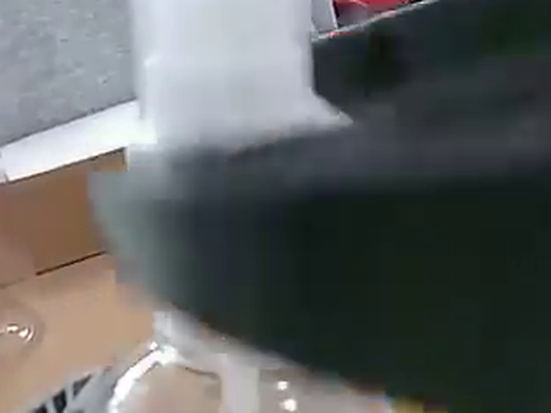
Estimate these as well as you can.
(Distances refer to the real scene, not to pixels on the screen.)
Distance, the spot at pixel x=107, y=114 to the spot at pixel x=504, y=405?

About 477 millimetres apart.

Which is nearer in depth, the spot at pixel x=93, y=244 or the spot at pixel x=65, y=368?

I'd say the spot at pixel x=65, y=368.

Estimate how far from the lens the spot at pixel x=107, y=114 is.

Roughly 513 millimetres.

